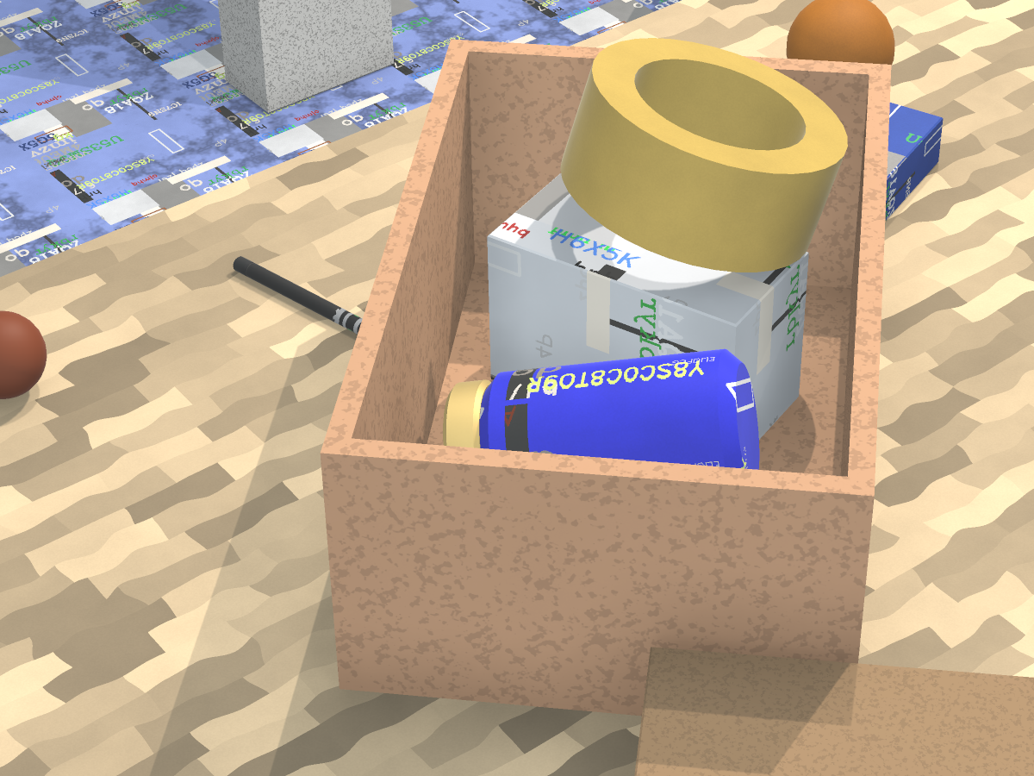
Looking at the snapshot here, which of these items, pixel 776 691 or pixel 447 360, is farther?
pixel 447 360

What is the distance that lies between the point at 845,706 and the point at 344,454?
0.204 meters

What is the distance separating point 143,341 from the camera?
116.1 cm

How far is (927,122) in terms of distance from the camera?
1.251 meters

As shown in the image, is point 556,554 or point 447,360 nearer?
point 556,554

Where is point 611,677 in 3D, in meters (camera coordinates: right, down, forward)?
(0.036, 0.111, 0.954)

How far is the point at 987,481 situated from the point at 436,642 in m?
0.268

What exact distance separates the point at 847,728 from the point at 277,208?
475 millimetres

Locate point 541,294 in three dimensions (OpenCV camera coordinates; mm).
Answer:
(11, -41, 1080)

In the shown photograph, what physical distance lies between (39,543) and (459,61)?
28.5cm

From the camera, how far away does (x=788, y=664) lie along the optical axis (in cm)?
92.3

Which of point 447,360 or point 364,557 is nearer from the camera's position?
point 364,557

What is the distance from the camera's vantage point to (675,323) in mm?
1044

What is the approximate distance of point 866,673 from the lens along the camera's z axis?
91.9 cm

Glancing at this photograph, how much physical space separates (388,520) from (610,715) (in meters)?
0.123

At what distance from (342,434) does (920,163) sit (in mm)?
446

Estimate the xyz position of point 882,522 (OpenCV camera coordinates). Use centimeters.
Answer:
(15.5, 5.7, 105.2)

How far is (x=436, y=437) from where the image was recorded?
1.097 meters

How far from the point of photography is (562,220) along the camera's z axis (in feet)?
3.569

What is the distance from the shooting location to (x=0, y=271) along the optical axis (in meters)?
2.437

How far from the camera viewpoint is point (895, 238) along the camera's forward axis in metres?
1.219
